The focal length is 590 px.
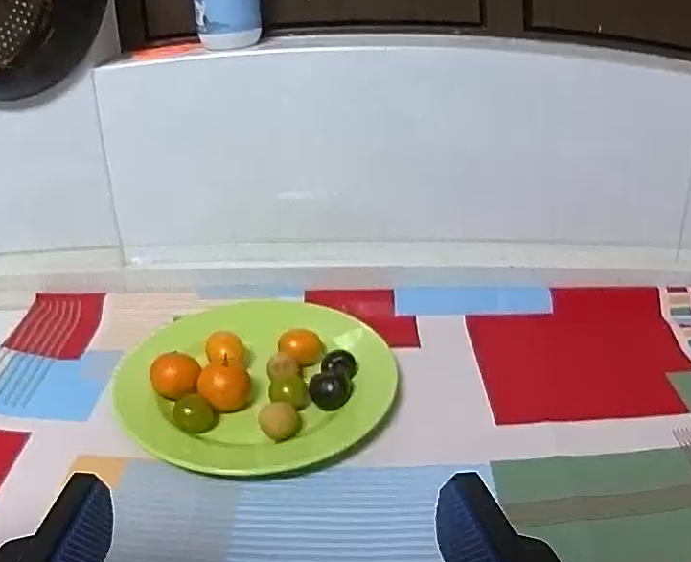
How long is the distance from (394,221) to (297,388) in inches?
8.24

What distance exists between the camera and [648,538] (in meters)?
0.313

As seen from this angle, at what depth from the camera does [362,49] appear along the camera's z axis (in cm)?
48.4

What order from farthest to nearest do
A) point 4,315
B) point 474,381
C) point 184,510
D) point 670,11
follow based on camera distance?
1. point 4,315
2. point 670,11
3. point 474,381
4. point 184,510

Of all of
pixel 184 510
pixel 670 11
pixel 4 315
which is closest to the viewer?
pixel 184 510

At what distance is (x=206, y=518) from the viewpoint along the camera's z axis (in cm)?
34.0

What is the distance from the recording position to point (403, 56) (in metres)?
0.486

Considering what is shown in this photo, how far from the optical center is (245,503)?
1.150 feet

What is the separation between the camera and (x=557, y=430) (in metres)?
0.411

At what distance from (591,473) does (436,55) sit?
35.7cm

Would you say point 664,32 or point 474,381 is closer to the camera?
point 474,381

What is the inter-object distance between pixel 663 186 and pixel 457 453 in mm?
356

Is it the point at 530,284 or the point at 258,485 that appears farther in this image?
the point at 530,284

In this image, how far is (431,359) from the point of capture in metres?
0.494

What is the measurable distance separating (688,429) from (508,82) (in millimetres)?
328

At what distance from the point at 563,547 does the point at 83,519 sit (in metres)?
0.310

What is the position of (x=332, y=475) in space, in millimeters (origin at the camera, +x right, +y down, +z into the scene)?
(-7, 128, 376)

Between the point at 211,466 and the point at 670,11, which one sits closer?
the point at 211,466

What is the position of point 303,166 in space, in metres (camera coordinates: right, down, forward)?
(-0.037, -0.105, 0.535)

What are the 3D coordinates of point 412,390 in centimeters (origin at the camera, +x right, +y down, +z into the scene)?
(5.3, 8.5, 45.6)

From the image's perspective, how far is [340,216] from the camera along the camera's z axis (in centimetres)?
55.6

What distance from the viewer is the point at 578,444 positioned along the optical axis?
1.294 ft

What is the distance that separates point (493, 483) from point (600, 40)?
1.449ft
